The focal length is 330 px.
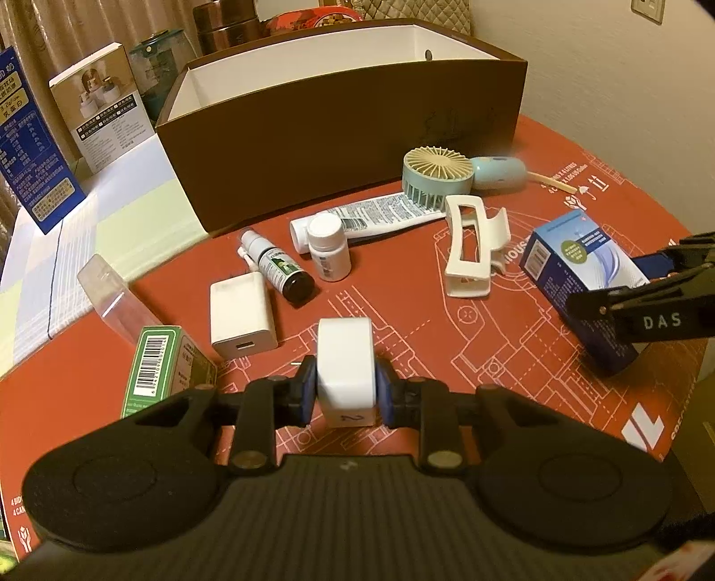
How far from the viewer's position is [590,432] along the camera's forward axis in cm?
5.7

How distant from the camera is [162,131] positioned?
200 millimetres

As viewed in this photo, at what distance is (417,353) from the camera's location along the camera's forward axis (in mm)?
208

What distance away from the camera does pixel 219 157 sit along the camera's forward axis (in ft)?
0.774

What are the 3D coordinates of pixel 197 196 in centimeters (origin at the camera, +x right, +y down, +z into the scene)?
(-12.8, -7.4, 25.6)

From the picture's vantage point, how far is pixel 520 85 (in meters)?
0.256

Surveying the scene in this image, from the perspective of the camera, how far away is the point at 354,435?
0.590ft

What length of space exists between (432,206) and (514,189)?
0.333ft

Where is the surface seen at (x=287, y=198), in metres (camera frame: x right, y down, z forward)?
(-0.055, -0.077, 0.291)

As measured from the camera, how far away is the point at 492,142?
0.310m

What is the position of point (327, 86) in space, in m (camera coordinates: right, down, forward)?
(-0.015, -0.147, 0.218)

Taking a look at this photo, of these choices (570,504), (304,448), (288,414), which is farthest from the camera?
(304,448)

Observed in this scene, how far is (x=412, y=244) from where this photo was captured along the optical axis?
265 millimetres

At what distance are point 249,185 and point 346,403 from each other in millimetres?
205

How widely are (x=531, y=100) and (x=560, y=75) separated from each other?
138 millimetres

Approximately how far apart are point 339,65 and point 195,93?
0.210 metres

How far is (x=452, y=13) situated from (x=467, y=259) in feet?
2.735

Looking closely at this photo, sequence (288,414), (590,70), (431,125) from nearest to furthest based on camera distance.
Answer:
1. (288,414)
2. (431,125)
3. (590,70)

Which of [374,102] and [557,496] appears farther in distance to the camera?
[374,102]

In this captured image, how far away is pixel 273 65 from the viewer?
384 millimetres

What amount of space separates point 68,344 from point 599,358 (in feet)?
1.468

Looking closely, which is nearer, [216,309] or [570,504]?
[570,504]
